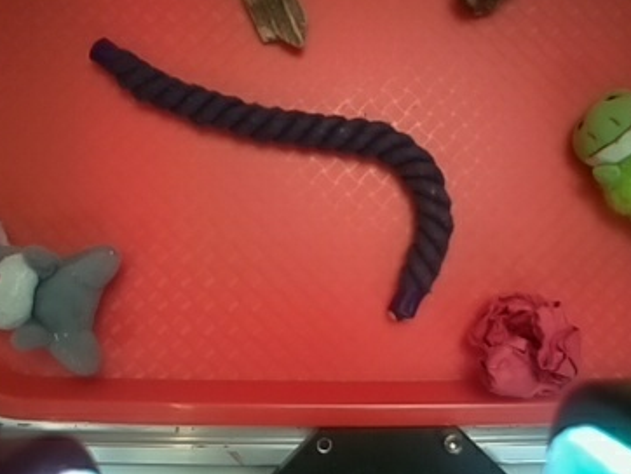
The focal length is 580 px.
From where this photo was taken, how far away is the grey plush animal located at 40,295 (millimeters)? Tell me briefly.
Roughly 259 mm.
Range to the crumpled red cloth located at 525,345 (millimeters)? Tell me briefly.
Roughly 259 mm from the viewpoint.
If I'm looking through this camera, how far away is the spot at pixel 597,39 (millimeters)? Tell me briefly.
285 mm.
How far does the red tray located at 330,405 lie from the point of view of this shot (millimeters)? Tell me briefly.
260 mm, roughly.
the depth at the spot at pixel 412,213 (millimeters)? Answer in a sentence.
I'd say 279 mm.
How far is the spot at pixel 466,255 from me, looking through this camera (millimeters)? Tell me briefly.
About 276 mm from the camera.
